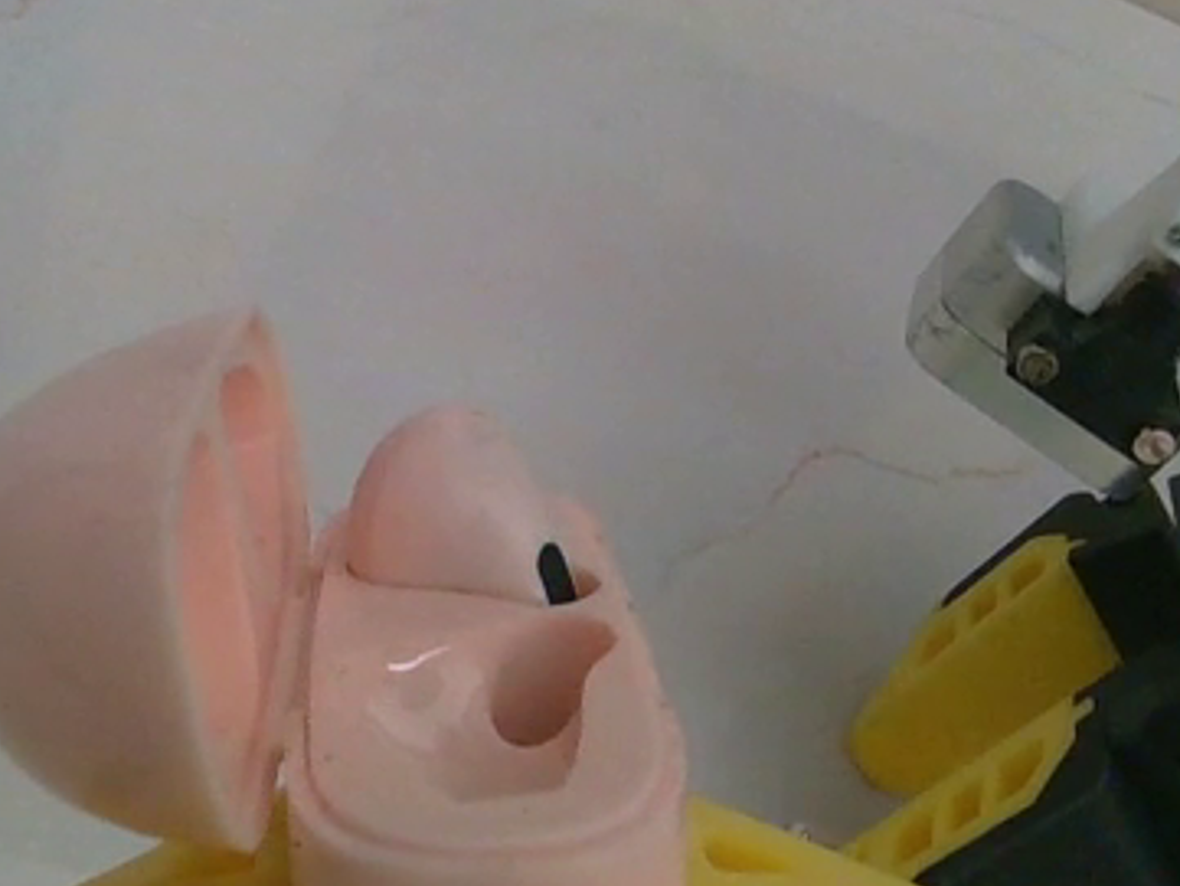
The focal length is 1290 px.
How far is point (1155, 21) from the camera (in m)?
0.54
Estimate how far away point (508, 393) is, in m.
0.28
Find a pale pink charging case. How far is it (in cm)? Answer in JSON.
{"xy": [488, 858], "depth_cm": 5.6}
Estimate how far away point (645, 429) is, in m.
0.29
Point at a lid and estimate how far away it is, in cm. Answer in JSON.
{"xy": [96, 580], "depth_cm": 6.1}
